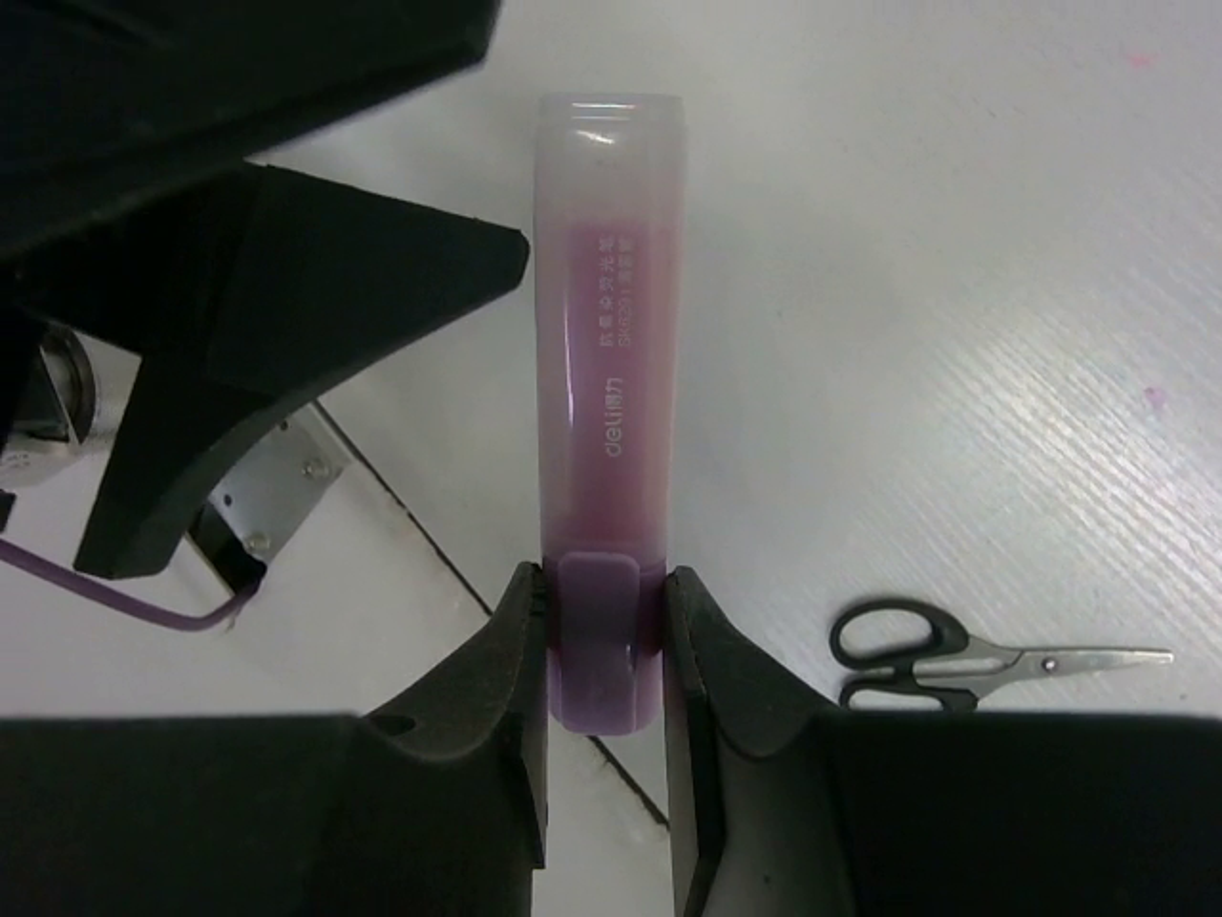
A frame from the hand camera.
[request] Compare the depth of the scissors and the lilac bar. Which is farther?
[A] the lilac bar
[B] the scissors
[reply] [B]
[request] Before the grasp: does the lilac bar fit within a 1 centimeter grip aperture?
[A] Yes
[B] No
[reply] [B]
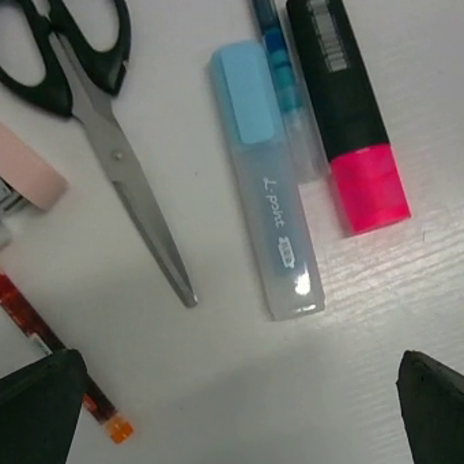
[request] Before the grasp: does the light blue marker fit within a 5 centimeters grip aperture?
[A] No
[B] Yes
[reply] [B]
